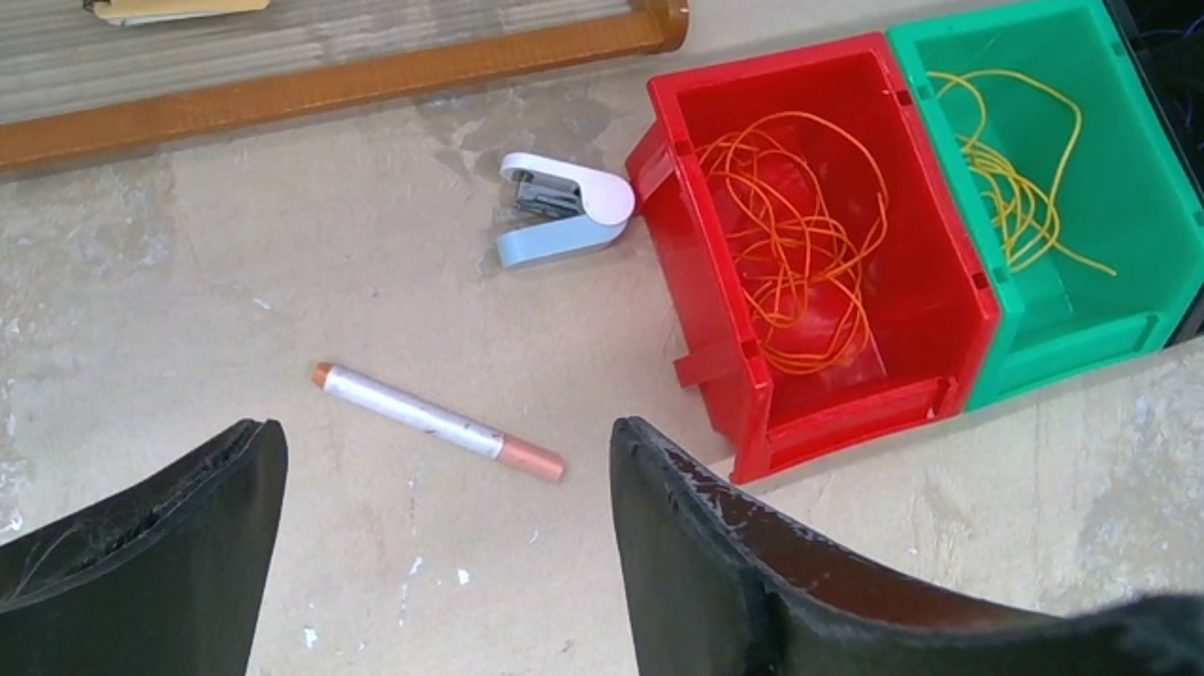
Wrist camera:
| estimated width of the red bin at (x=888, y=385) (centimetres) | 13 |
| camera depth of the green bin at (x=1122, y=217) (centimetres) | 40 |
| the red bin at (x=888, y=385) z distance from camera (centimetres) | 37 |
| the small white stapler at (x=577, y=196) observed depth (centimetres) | 40 |
